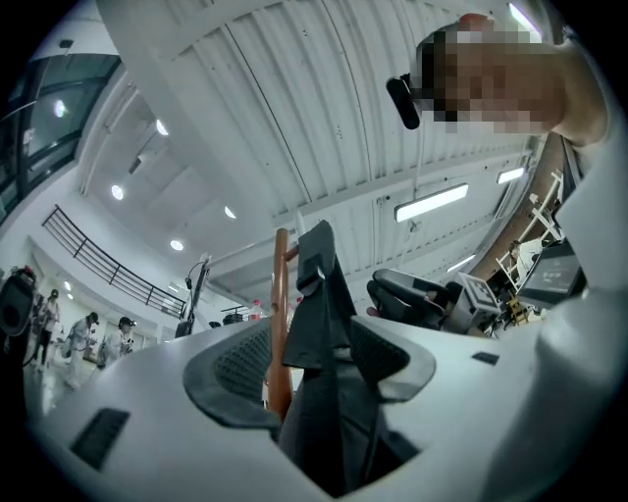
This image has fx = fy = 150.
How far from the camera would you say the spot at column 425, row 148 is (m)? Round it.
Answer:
It's about 1.25 meters away.
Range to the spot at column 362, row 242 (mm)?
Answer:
About 2302 millimeters from the camera.
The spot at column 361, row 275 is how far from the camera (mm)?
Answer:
The spot at column 361, row 275 sits about 2970 millimeters away.
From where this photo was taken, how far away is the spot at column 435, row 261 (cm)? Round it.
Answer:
Approximately 343 centimeters.
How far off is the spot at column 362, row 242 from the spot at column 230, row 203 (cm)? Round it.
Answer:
Best guess: 192 centimeters.
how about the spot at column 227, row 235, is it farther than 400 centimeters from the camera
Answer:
No
